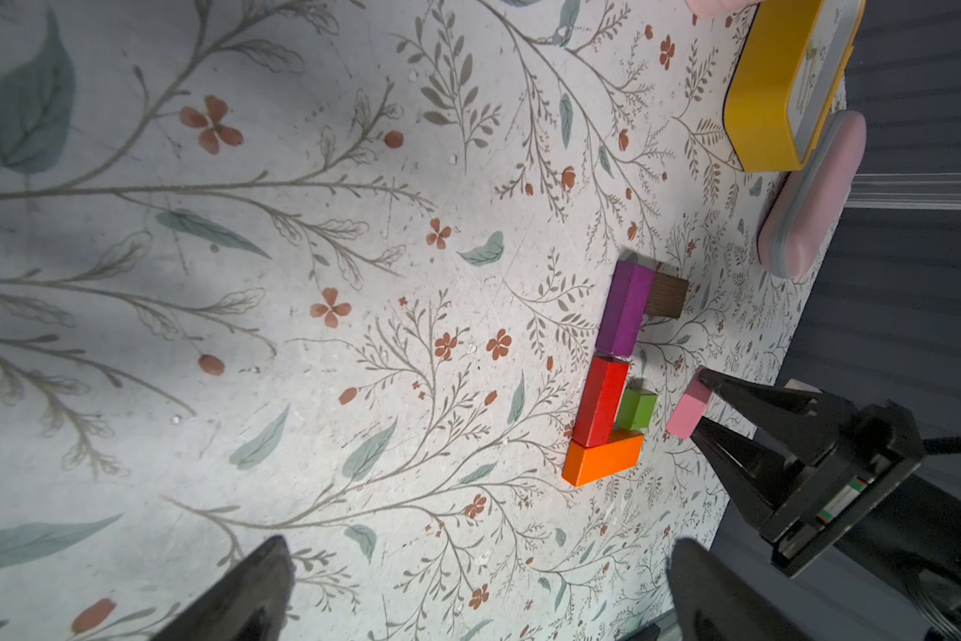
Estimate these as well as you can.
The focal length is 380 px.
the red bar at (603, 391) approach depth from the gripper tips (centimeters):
15.7
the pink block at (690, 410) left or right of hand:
right
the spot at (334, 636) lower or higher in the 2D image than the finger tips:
lower
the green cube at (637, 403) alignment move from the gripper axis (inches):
right: 4.8, down: 3.6
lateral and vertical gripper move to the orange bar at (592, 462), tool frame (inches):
right: 3.1, down: 4.4
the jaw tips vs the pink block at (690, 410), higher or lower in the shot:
lower
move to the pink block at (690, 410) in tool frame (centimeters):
right: 13.4, down: 6.2, forward: 14.0
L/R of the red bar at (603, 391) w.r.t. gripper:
right
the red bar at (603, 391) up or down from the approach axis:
down
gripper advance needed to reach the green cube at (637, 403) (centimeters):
18.7
